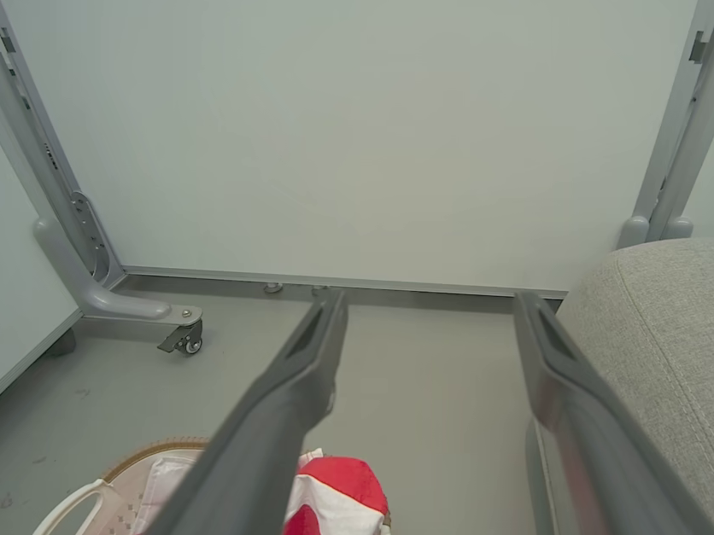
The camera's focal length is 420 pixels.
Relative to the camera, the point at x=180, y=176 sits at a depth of 75 centimeters.
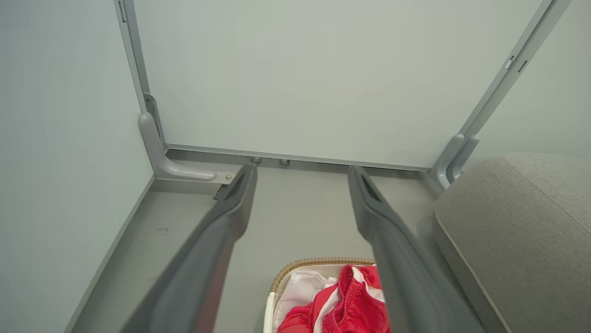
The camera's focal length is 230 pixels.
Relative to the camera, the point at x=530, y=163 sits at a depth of 45 centimeters.
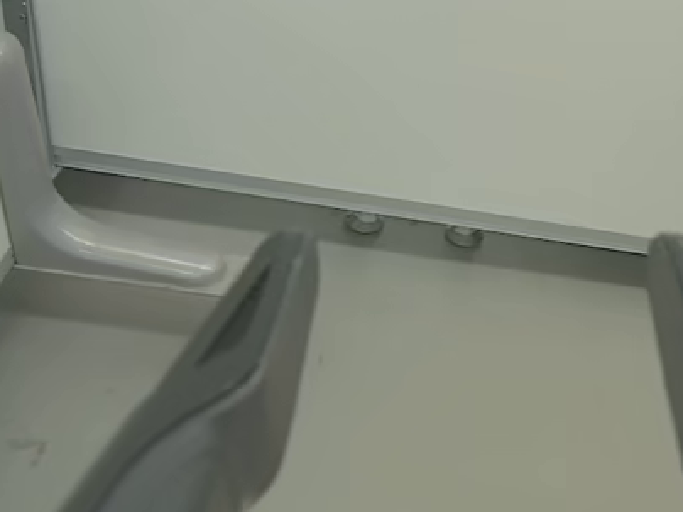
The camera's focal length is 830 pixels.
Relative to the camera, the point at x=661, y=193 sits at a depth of 72 centimeters.
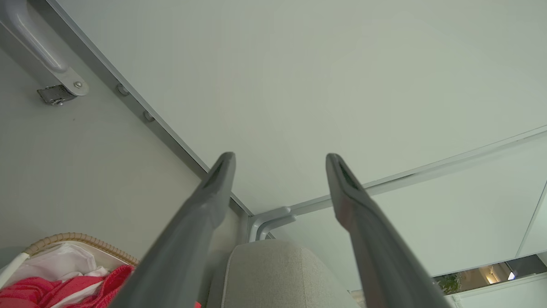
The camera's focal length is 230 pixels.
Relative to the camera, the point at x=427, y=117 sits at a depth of 64 centimeters.
